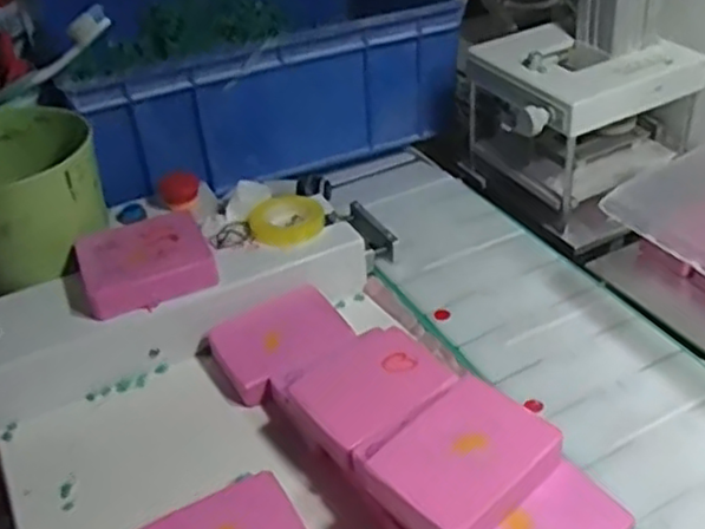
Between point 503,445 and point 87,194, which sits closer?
point 503,445

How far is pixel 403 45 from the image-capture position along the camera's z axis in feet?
2.23

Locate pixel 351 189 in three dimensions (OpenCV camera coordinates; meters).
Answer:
(-0.001, -0.066, 0.707)

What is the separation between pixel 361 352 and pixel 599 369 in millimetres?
142

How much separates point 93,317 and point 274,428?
0.13m

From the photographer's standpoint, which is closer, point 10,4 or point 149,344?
point 149,344

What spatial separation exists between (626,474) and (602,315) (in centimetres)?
12.7

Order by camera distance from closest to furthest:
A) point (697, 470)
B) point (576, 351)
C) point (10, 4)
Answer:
point (697, 470), point (576, 351), point (10, 4)

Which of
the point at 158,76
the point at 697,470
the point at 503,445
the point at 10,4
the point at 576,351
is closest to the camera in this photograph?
the point at 503,445

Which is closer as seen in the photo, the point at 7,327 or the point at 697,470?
the point at 697,470

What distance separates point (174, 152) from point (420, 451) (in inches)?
14.86

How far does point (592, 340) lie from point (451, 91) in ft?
1.02

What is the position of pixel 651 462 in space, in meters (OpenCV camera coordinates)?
(0.157, 0.104, 0.418)

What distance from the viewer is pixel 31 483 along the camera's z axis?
465 millimetres

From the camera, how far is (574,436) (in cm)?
43.4

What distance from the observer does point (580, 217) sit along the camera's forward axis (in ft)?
1.99

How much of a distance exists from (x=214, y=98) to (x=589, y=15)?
0.964ft

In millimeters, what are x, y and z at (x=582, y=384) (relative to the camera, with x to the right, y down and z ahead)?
(134, 70, 467)

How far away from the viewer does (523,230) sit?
0.60 meters

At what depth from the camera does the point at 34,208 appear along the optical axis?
1.643 ft

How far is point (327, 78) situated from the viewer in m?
0.67

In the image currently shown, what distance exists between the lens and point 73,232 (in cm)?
55.1

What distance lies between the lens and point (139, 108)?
62.3cm
